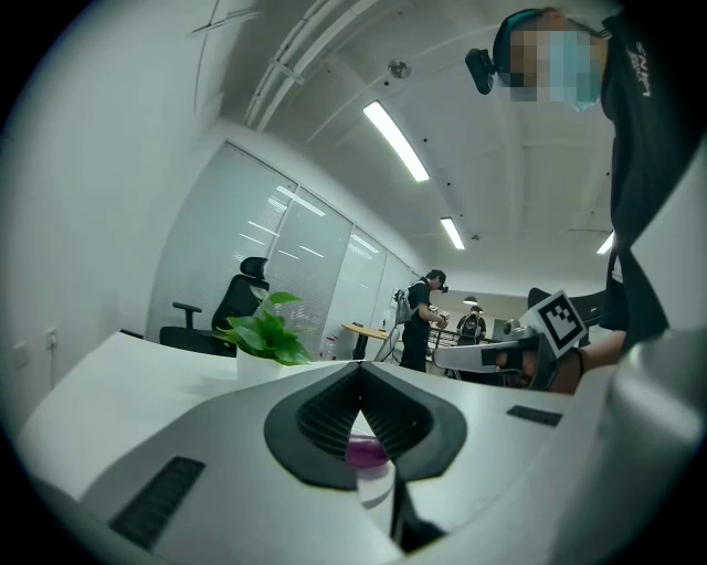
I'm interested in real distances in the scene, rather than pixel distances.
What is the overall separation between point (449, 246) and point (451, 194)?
138.2 centimetres

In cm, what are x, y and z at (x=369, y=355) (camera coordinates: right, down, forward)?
(26.4, 140.1, 295.3)

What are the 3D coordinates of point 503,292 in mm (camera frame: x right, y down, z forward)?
(3598, 288, 3276)

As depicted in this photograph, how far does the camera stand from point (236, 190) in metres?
1.545

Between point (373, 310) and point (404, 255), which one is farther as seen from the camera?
point (404, 255)

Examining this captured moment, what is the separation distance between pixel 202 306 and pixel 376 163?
334.2cm

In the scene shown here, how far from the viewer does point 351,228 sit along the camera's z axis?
275.4cm

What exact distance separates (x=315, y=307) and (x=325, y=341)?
568mm

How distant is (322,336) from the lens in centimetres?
243.0

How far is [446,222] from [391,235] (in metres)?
1.199

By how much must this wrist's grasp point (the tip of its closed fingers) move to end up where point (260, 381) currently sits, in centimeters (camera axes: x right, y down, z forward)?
(-19.4, 14.3, 16.2)

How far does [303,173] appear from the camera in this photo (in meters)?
2.079

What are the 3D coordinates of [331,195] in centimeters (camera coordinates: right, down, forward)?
(-36.8, -134.5, 243.8)

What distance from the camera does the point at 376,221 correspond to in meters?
3.172

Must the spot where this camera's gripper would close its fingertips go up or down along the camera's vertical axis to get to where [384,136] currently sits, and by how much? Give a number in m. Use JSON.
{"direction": "up", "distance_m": 1.657}

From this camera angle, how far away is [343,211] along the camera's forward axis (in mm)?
2594

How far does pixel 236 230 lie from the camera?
1604mm

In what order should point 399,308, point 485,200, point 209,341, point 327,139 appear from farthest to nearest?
point 485,200 > point 327,139 > point 399,308 > point 209,341

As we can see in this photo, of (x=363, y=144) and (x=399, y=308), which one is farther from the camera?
(x=363, y=144)

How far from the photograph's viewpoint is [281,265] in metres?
1.993

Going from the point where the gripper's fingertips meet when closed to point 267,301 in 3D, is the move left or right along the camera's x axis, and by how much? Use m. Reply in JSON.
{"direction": "left", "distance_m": 0.204}

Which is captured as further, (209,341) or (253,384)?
(209,341)

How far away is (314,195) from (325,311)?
1.730 m

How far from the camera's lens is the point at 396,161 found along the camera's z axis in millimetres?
2481

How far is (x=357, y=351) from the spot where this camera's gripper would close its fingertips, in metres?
2.426

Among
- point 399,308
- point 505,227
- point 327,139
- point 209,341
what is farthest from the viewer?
point 505,227

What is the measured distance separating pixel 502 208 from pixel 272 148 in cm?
429.5
